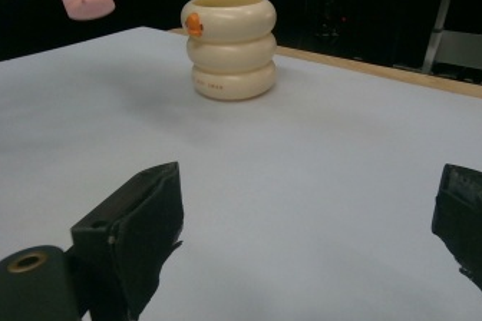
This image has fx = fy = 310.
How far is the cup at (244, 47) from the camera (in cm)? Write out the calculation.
True size ≈ 9.7 cm
Edges: (187, 47), (276, 47)
Size in the image = 276 − 187 = 89 px
Depth = focal length × true size / size in the image = 310 × 9.7 / 89 = 33.8 cm
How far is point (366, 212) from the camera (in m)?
0.218
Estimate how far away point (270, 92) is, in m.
0.380
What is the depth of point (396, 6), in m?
1.540
